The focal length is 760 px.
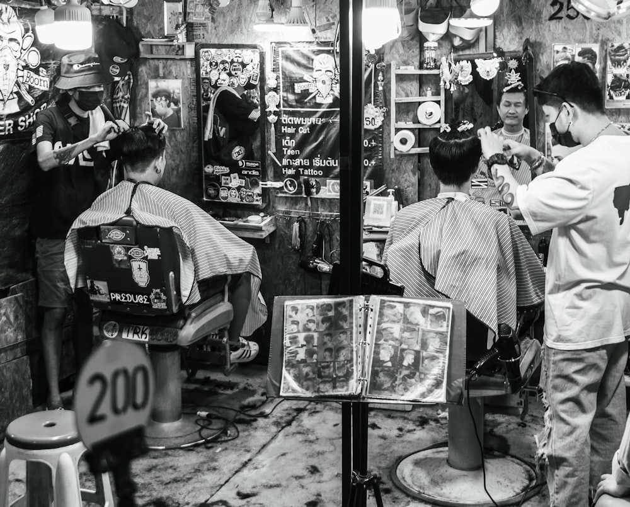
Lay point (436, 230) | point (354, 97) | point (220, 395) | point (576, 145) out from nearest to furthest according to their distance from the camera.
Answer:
point (354, 97) < point (436, 230) < point (576, 145) < point (220, 395)

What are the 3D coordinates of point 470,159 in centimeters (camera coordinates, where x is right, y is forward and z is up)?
(65, 319, 40)

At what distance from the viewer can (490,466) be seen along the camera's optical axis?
3.50 m

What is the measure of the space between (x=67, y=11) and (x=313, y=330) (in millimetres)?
2337

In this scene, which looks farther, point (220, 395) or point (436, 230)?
point (220, 395)

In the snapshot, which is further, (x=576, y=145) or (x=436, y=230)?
(x=576, y=145)

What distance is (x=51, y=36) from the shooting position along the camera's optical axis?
3.99 metres

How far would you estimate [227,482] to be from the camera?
340 centimetres

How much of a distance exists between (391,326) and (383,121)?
2361 millimetres

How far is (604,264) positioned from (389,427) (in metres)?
1.75

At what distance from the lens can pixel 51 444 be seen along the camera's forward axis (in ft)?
7.97

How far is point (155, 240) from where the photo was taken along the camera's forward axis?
351 centimetres

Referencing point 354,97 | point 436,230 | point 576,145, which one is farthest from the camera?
point 576,145

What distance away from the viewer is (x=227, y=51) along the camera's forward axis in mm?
4738

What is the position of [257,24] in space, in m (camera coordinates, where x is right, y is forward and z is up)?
(-0.32, 4.29, 1.30)

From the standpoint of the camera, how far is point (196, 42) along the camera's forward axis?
484cm

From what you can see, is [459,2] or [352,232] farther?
[459,2]

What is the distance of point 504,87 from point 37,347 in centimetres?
299

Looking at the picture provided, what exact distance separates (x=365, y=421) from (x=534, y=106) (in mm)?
2462

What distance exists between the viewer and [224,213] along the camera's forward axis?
16.2 feet

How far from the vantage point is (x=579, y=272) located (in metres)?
2.63

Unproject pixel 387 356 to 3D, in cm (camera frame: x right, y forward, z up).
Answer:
(23, 234, -32)

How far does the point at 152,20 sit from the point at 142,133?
139 centimetres
